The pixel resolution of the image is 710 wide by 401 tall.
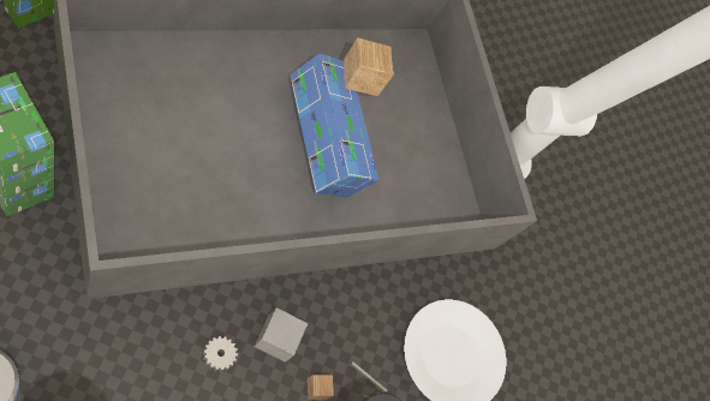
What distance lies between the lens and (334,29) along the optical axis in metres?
1.269

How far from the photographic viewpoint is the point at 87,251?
899mm

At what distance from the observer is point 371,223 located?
1159 millimetres

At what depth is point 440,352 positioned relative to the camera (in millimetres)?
1116

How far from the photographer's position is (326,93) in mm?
1118

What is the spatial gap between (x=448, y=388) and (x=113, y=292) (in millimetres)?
470

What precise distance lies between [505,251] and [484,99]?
0.234m

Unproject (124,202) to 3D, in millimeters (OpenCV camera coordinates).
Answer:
(-306, 2, 1045)

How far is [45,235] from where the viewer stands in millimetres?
997

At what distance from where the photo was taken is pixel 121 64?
1121 millimetres

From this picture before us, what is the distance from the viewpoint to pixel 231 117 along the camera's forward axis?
1.147 metres

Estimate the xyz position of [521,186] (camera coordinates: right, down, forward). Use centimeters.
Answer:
(23.5, -1.9, 112.8)

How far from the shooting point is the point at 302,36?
4.078ft

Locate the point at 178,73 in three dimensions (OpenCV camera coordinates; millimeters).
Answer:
(-256, -183, 1145)

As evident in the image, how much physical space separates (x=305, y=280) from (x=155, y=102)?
1.077ft
